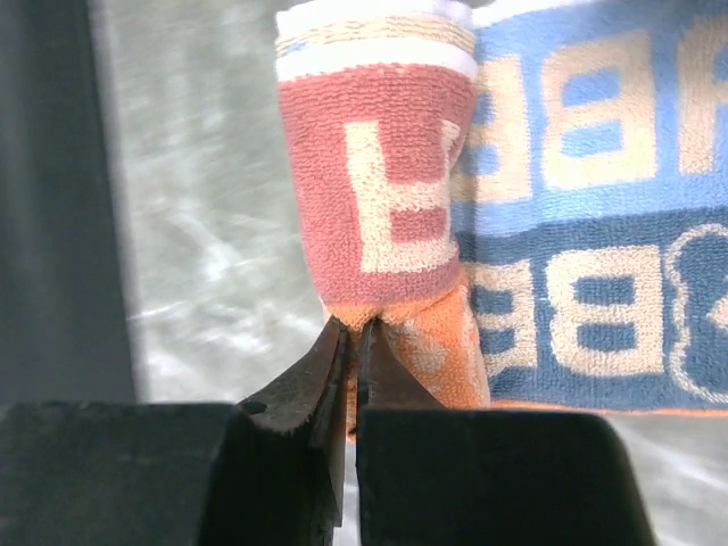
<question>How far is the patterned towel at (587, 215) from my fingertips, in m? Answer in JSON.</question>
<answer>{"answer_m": 0.083}</answer>
